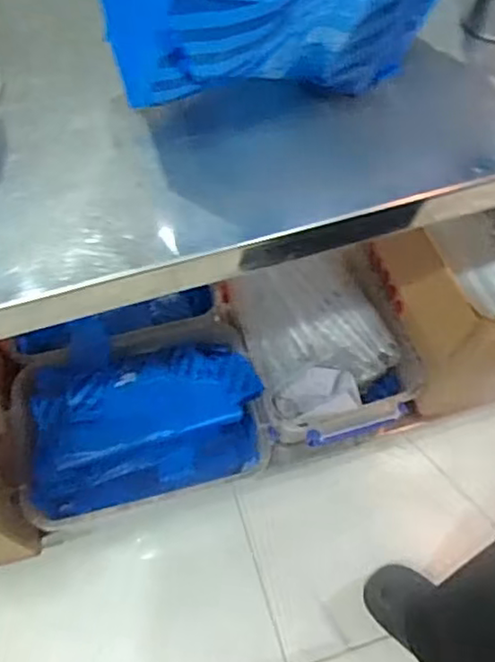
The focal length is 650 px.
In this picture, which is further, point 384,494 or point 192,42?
point 384,494

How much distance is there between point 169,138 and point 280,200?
106mm

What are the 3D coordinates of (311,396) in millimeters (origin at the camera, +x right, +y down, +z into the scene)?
(98, 99, 1009)

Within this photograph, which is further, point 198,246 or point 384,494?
point 384,494

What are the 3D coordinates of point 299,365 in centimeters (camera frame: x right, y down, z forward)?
(7.8, 5.0, 100.3)

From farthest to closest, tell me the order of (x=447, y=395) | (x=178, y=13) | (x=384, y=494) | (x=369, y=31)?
(x=384, y=494) → (x=447, y=395) → (x=369, y=31) → (x=178, y=13)

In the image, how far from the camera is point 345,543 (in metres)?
1.113

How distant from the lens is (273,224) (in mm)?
476

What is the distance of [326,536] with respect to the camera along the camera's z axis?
3.668ft

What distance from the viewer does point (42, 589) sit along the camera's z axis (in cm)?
109.0

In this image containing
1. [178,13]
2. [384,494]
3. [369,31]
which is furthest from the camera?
[384,494]

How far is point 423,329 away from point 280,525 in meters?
0.439

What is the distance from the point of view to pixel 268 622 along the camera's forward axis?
109.1 cm

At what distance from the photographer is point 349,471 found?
1.160 metres

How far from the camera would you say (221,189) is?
48.9cm

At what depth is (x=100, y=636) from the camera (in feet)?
3.501

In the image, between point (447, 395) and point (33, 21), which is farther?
point (447, 395)

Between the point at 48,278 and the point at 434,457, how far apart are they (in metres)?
0.929

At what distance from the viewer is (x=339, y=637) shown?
104.3cm

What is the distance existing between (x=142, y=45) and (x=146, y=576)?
93.8 centimetres

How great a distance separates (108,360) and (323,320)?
1.118 feet

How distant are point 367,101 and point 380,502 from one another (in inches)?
30.94

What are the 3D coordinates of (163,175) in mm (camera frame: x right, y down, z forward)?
(-66, -121, 495)
